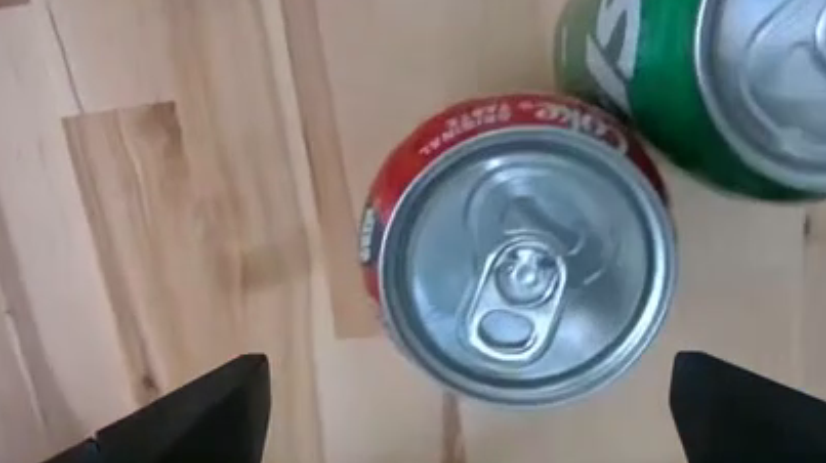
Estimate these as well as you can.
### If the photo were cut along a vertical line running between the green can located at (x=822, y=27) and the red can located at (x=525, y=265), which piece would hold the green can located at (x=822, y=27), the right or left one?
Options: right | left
right

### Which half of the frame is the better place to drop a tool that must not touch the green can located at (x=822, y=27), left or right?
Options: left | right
left

